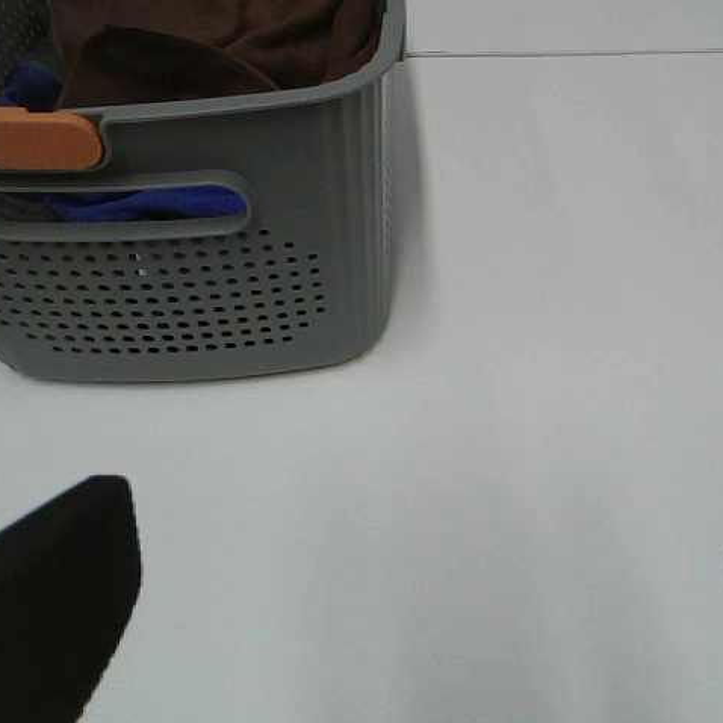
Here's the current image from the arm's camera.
Input: What horizontal-and-vertical displacement aligns the gripper with the orange strip?
Output: left: 6.2 inches; up: 1.5 inches
Input: Say whether the grey perforated basket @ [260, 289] is left of the gripper.
Output: yes
Input: gripper pushed 20 inches where it points... still short of the orange strip?
Output: no
Input: What forward distance along the gripper's axis separates the fingertips from the grey perforated basket?
Output: 10.5 inches
